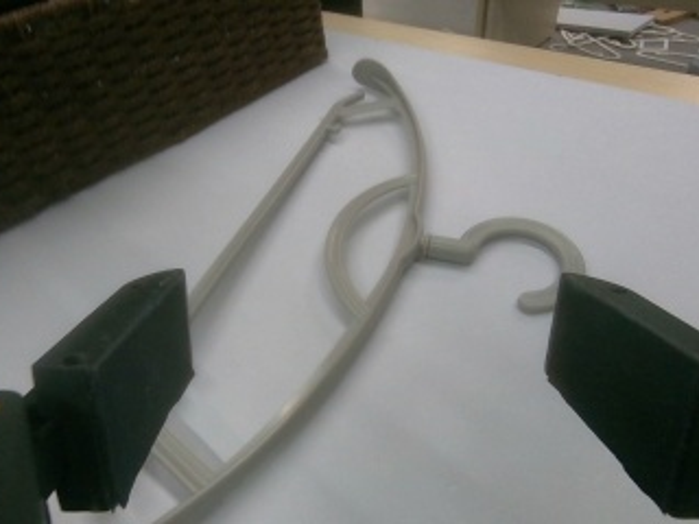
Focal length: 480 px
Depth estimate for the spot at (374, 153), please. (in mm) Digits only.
349
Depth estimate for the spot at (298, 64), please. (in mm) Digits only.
452
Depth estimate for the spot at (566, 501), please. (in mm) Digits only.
176
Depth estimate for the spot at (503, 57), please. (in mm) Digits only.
469
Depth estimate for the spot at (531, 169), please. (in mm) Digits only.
321
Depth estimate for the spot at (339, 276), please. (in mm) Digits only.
261
